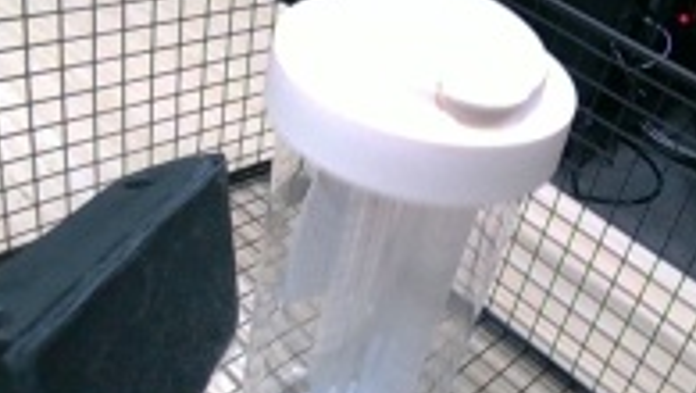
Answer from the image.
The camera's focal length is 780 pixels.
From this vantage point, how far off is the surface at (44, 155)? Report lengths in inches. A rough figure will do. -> Around 17 inches.
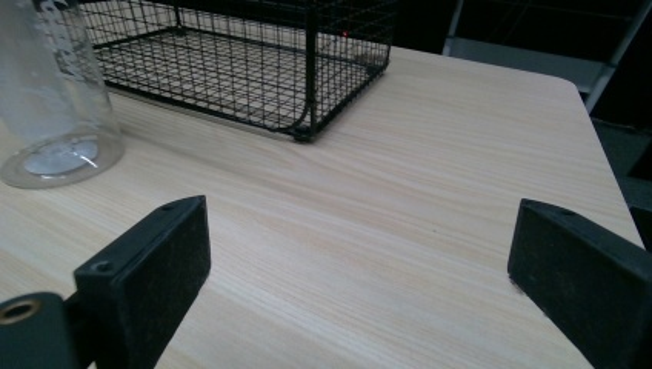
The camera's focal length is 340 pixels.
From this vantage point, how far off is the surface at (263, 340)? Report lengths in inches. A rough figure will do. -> Around 5 inches.
